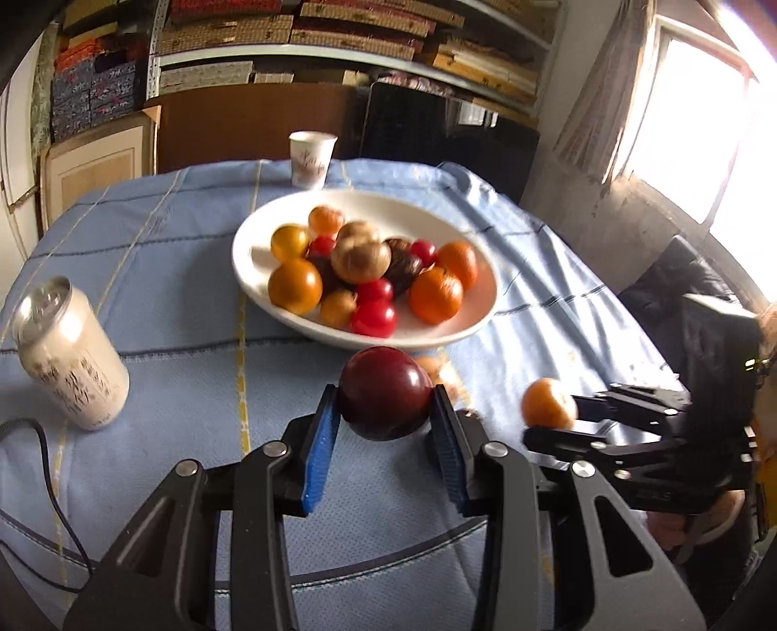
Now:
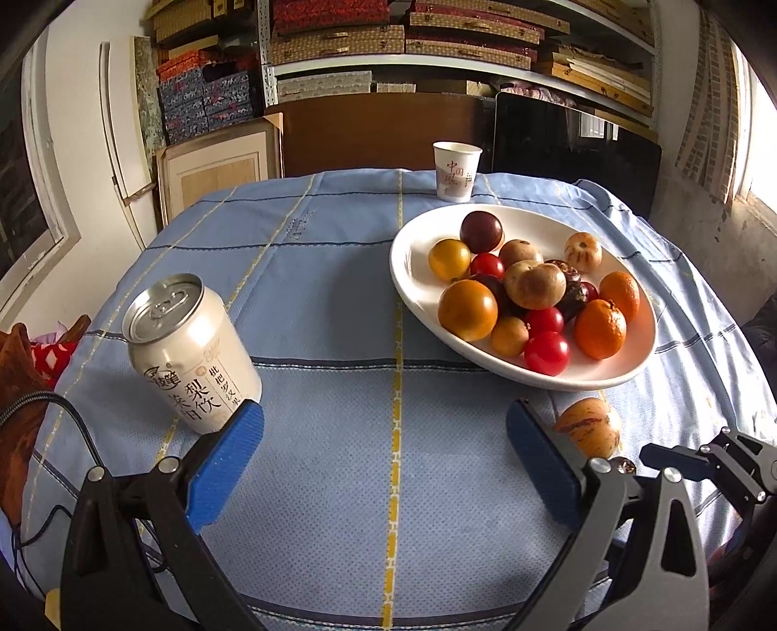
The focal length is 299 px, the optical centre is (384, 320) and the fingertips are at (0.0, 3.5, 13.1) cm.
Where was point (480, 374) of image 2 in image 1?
[315, 345]
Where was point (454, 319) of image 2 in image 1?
[280, 296]
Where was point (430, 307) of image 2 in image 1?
[266, 288]
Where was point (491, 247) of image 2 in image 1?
[330, 230]
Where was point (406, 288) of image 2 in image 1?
[244, 272]
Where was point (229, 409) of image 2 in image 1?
[103, 400]
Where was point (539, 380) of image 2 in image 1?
[367, 345]
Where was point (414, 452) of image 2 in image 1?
[260, 420]
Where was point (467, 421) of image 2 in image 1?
[304, 388]
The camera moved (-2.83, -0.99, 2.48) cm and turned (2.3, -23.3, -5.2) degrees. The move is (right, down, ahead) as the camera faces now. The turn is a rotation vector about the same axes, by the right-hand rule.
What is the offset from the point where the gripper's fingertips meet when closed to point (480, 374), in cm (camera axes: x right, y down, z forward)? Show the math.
Match in image 1: (315, 345)
Lens distortion: too large to triangulate
Depth by eye ~ 19.5 cm
Right of the camera ~ 6.6 cm
Down from the camera ~ 3.8 cm
Offset = (right, down, depth) - fingertips = (6.6, 3.8, 19.5) - (0.0, 3.5, 13.1) = (6.6, 0.3, 6.4) cm
Between the fingers? no
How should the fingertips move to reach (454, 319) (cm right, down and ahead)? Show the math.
Match in image 1: (280, 296)
Lens distortion: too large to triangulate
Depth by eye ~ 17.3 cm
Right of the camera ~ 4.2 cm
Down from the camera ~ -0.1 cm
Offset = (right, down, depth) - fingertips = (4.2, -0.1, 17.3) - (0.0, 3.5, 13.1) = (4.2, -3.6, 4.2) cm
Between the fingers? no
